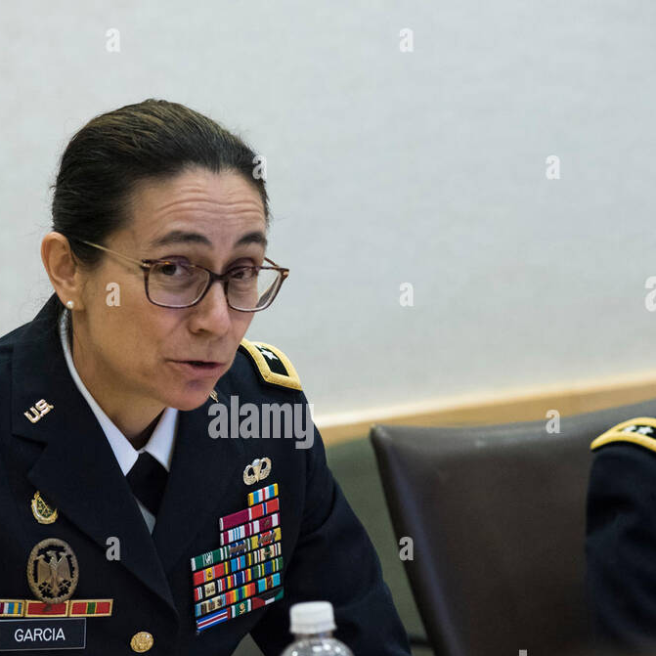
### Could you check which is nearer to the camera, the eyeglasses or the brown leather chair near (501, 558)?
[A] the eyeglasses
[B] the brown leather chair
[A] the eyeglasses

